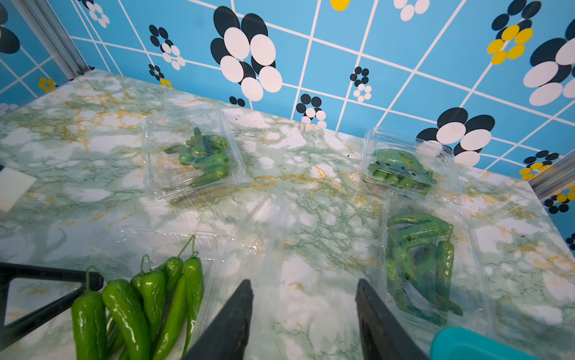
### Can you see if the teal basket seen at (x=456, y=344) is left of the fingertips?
No.

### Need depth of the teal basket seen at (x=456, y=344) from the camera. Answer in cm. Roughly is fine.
17

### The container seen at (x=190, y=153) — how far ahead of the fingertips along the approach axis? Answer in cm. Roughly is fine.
24

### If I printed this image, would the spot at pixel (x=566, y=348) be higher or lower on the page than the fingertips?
Lower.

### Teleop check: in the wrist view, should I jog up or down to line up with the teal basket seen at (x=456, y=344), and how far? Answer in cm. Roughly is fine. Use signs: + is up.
-11

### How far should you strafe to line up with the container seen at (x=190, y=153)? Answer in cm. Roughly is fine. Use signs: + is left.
18

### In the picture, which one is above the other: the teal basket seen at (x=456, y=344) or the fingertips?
The fingertips.

